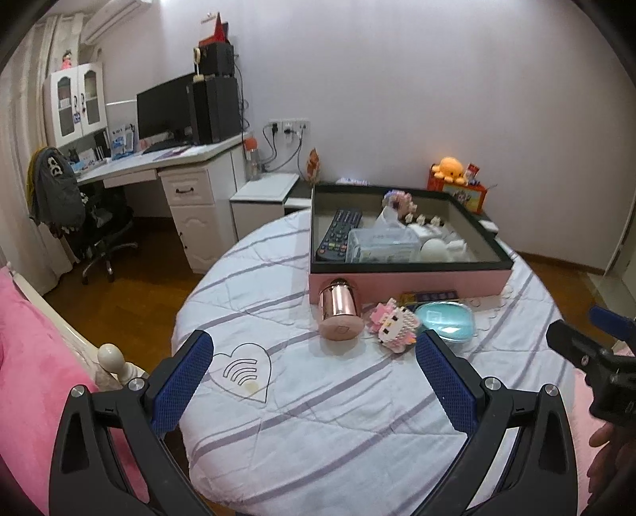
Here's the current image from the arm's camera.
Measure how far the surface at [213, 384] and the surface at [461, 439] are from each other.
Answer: 238 mm
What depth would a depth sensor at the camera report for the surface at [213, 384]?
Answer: 200 mm
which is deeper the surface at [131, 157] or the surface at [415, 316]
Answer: the surface at [131, 157]
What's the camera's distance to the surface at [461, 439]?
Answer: 143 mm
